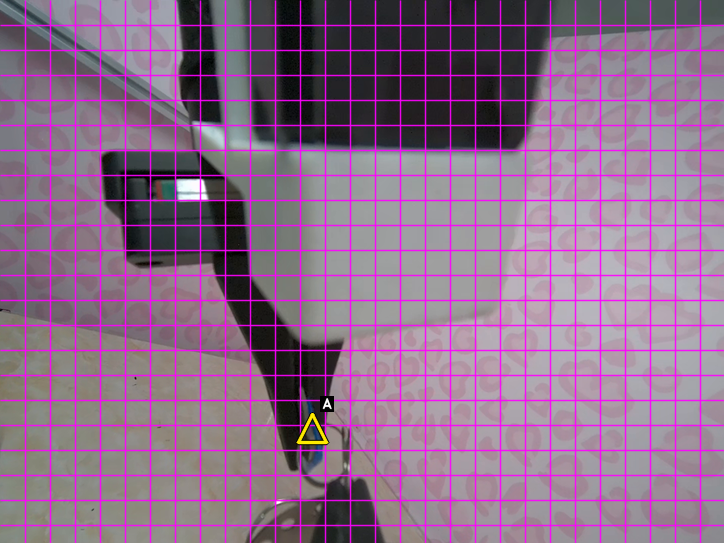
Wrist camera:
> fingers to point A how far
About 2.7 cm.
